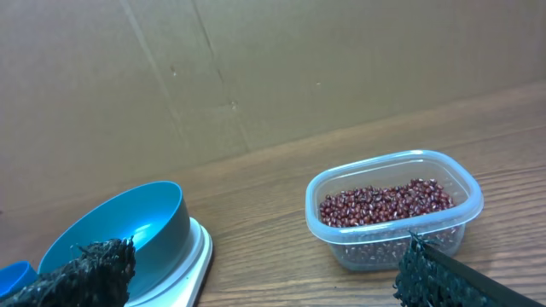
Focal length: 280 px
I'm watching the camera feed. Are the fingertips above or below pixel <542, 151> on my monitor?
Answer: below
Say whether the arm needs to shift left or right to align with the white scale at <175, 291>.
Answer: left
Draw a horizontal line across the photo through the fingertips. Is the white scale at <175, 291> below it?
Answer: yes
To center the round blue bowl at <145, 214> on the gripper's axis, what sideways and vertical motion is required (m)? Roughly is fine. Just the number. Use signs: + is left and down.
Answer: (0.19, 0.18)
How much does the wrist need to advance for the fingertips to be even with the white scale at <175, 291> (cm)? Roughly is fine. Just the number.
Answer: 15
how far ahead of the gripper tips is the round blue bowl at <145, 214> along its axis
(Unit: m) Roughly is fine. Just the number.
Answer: 0.26
